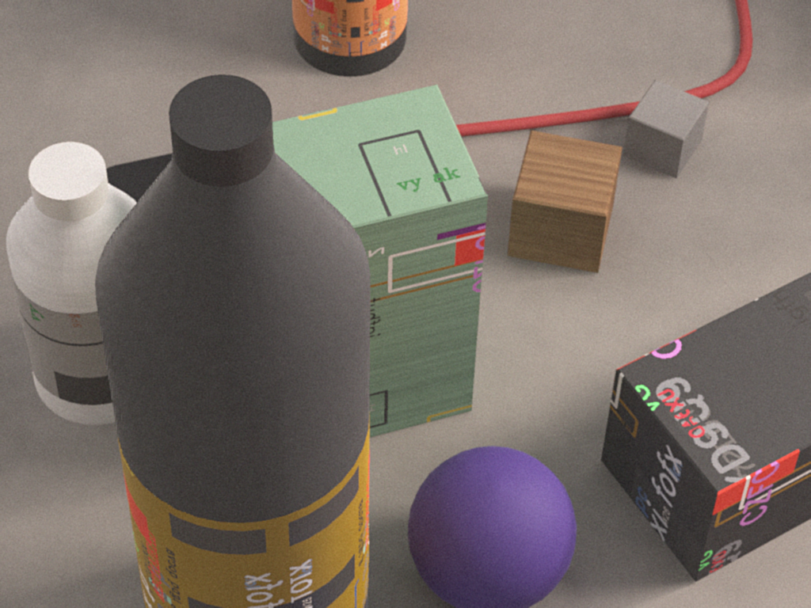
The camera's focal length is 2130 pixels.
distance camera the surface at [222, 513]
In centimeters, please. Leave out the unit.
71.1

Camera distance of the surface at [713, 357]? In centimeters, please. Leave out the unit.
86.7

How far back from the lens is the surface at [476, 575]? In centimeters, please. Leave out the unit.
82.6

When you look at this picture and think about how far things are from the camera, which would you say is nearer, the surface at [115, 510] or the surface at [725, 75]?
surface at [115, 510]

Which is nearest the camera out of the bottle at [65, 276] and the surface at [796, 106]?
bottle at [65, 276]

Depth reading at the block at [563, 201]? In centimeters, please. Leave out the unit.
95.1

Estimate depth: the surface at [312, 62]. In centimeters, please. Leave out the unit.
105.5

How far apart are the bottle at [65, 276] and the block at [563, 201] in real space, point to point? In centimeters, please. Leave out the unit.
23.3

